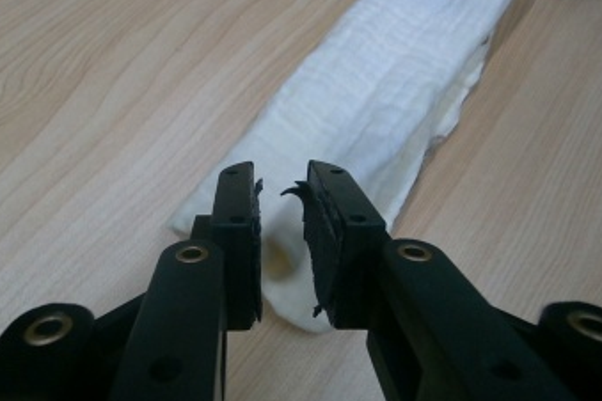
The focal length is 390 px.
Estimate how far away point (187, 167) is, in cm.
17.1
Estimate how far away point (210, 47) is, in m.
0.20
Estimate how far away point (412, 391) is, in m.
0.06
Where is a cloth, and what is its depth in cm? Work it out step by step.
Location: (364, 107)
Endpoints: (297, 72), (418, 168)
Size in pixels = sqrt((418 - 297)^2 + (168 - 72)^2) = 154 px
True size: about 7.2 cm
Depth = focal length * true size / size in pixels = 390 * 7.2 / 154 = 18.2 cm
